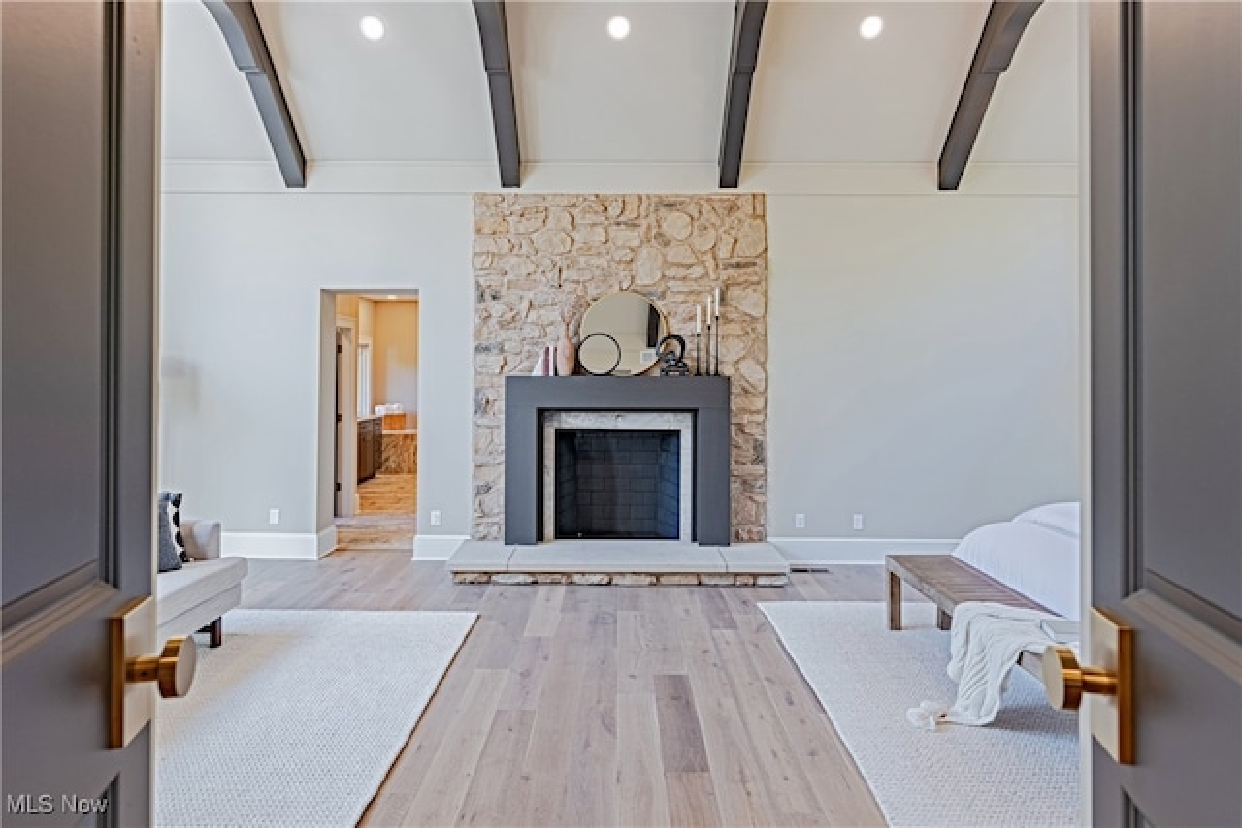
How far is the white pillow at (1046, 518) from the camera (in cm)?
375.6
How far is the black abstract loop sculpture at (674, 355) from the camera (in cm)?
583.2
